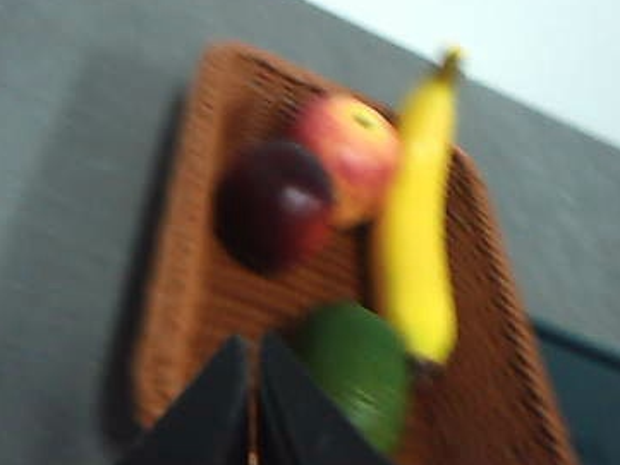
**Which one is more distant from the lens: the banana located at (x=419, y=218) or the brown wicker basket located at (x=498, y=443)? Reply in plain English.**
Between the banana located at (x=419, y=218) and the brown wicker basket located at (x=498, y=443), the more distant from the lens is the banana.

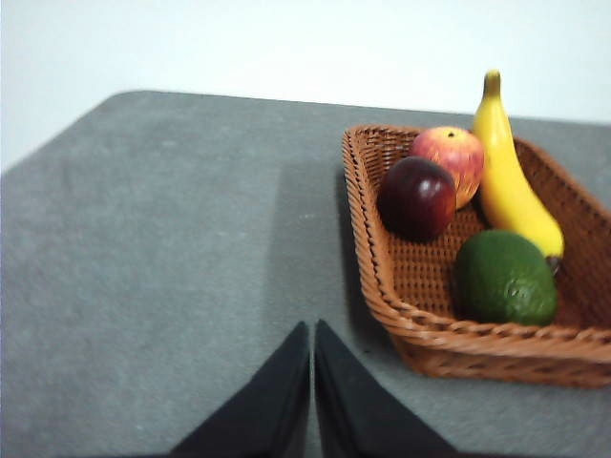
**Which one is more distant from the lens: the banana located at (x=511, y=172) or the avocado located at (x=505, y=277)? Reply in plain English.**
Between the banana located at (x=511, y=172) and the avocado located at (x=505, y=277), the more distant from the lens is the banana.

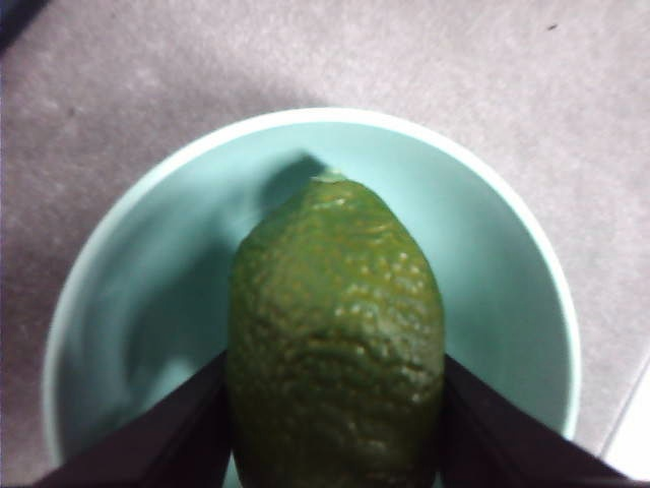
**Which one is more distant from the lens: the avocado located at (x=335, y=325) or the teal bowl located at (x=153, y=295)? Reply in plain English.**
Between the avocado located at (x=335, y=325) and the teal bowl located at (x=153, y=295), the more distant from the lens is the teal bowl.

